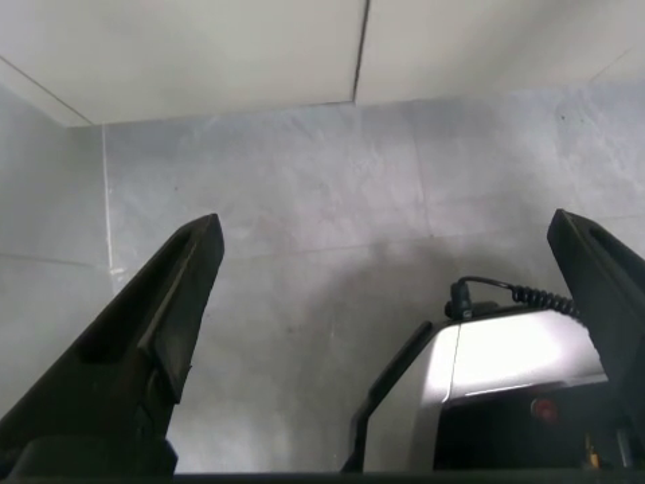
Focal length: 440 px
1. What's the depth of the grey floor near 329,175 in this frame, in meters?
0.799 meters
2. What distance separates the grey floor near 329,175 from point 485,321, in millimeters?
400 millimeters
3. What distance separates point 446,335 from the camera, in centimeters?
51.6 centimeters
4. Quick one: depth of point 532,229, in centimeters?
78.7 centimeters
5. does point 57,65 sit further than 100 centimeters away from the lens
No
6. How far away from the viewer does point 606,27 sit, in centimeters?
55.7 centimeters
